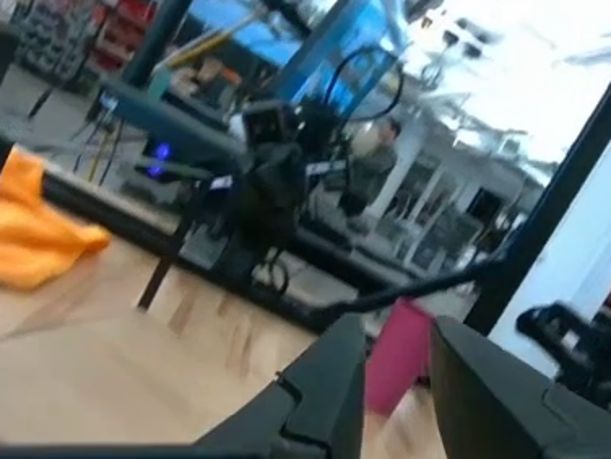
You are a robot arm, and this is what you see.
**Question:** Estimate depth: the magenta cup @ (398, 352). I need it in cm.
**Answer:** approx. 63.1 cm

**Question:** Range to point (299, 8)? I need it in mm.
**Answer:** approx. 1301 mm

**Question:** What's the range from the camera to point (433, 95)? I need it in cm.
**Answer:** approx. 510.3 cm

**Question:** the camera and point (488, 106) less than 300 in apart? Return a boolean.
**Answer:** true

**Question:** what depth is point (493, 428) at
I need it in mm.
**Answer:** approx. 67 mm

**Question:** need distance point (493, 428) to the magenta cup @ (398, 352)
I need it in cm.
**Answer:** approx. 58.5 cm

